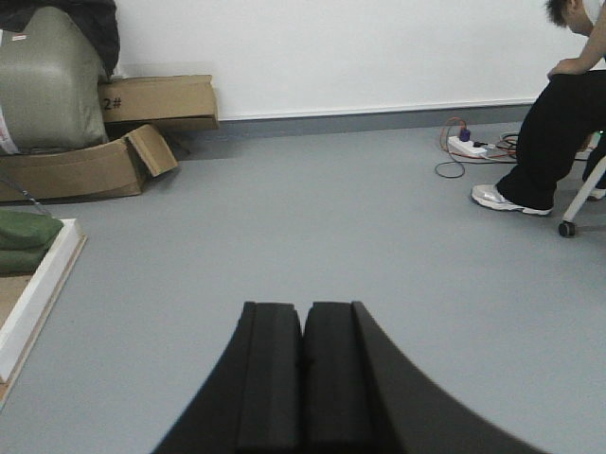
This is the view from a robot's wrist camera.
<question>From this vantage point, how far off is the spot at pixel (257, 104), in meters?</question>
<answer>2.44</answer>
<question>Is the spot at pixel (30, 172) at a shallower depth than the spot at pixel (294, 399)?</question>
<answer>No.</answer>
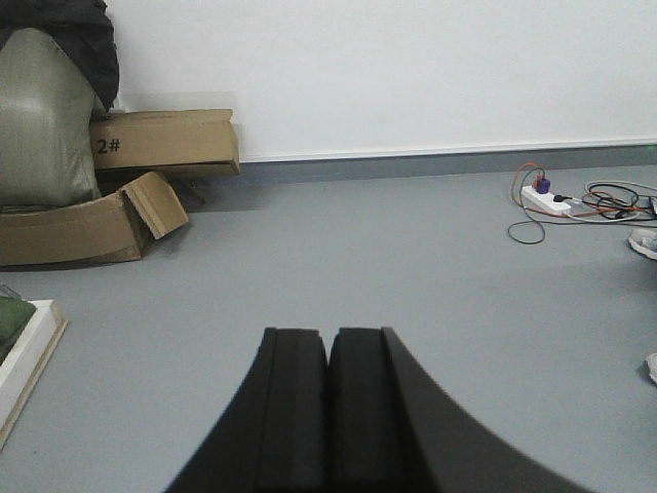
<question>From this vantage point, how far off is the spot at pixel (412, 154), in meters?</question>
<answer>2.24</answer>
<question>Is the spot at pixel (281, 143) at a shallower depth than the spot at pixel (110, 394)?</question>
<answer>No.</answer>
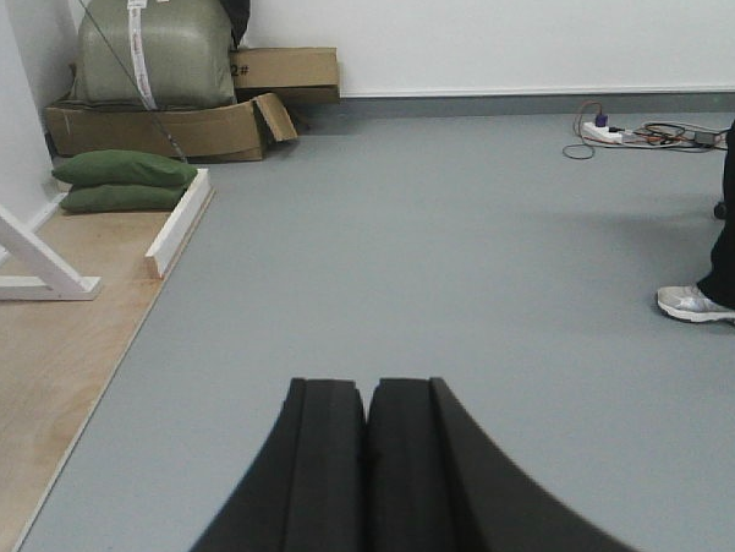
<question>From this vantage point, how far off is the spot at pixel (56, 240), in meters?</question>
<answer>2.02</answer>
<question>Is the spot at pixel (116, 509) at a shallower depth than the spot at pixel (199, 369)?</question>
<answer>Yes.</answer>
